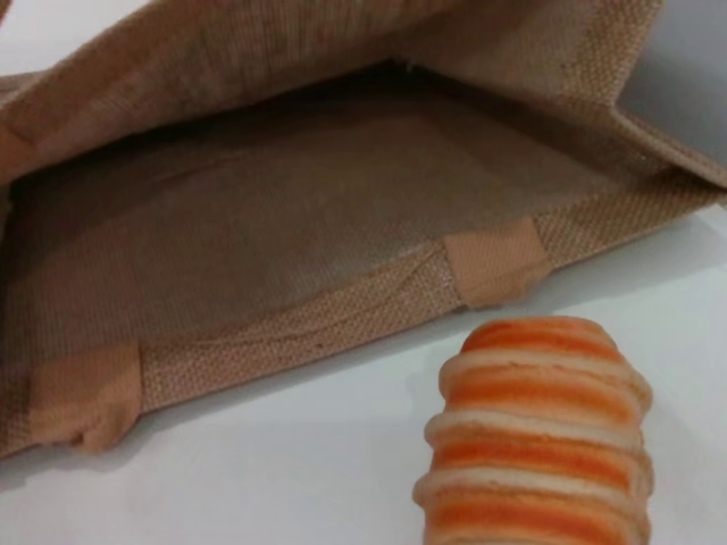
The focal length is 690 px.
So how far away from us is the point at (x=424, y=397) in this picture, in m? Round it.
Roughly 0.26 m from the viewpoint.

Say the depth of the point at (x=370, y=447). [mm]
That's 249 mm.

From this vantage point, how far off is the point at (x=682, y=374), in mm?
Estimated at 268 mm.

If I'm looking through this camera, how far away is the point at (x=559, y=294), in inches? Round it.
Depth: 12 in.

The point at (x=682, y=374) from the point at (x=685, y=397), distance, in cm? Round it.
The distance is about 1 cm.

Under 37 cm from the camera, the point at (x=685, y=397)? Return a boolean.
true

